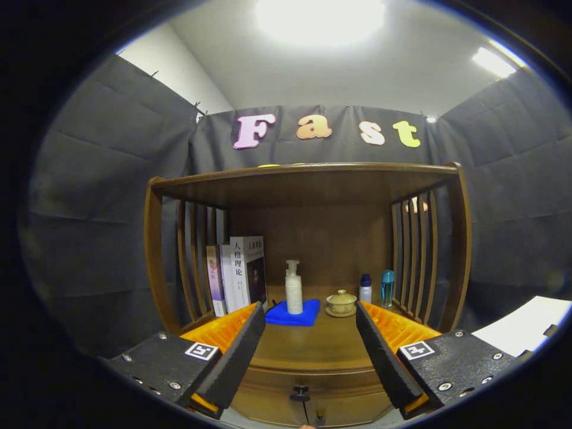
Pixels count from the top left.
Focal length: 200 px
From where the picture was taken, the spot at (177, 152) is about 1128 mm away.
Depth comparison of the spot at (211, 329) and the spot at (386, 247): the farther is the spot at (386, 247).
The spot at (214, 154) lies at roughly 1243 mm from the camera.
Along the optical axis, the spot at (371, 261) is offset behind the spot at (149, 203) by 244 mm.
The estimated depth of the spot at (211, 211) from the camera is 556 mm.
